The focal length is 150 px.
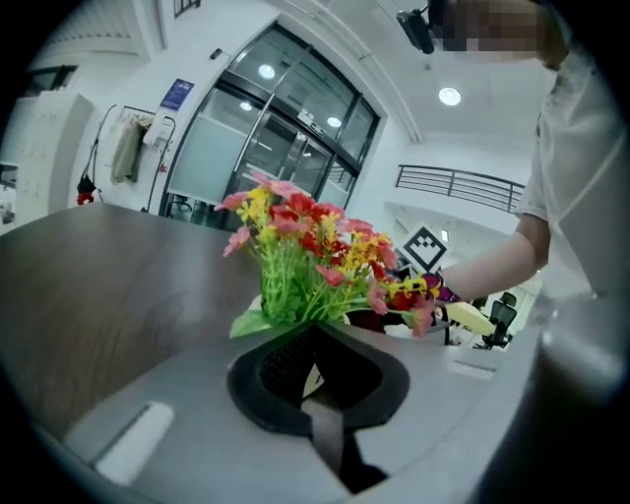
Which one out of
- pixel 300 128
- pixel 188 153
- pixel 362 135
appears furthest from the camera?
pixel 362 135

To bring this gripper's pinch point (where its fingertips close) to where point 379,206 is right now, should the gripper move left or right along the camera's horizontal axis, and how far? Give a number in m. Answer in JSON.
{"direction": "right", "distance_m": 1.833}

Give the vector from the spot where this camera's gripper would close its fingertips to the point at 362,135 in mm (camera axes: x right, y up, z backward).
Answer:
(1247, 3045, -3149)

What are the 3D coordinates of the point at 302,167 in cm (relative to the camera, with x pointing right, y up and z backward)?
(-23.9, 158.4, -268.8)

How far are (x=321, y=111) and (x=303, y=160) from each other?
1.236m

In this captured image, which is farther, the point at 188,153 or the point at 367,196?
the point at 367,196

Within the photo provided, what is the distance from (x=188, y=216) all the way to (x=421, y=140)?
640.4 centimetres

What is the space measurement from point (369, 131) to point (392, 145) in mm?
756

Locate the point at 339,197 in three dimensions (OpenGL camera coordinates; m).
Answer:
(0.587, 1.259, -3.491)

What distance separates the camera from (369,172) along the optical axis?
332.1 cm

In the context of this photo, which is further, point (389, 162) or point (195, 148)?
point (389, 162)

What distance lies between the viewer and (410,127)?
326.9 cm

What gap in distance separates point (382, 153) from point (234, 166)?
3.545m

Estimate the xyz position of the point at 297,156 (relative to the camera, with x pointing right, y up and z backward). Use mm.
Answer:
(-324, 1755, -2534)

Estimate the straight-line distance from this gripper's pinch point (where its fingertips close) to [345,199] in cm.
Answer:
382.3

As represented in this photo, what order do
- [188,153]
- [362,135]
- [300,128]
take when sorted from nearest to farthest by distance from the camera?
[188,153] < [300,128] < [362,135]

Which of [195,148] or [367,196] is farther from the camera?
[367,196]

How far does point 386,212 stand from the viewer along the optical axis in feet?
14.118

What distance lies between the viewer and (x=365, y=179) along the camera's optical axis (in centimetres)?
333.2

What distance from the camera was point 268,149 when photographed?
222.3 centimetres

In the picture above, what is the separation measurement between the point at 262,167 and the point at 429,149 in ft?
15.669

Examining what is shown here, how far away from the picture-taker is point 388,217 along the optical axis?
445.8 cm

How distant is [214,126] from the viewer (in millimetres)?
1617

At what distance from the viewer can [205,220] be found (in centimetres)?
212.9

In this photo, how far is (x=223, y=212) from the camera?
7.126 feet

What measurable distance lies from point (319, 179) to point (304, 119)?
1219 millimetres
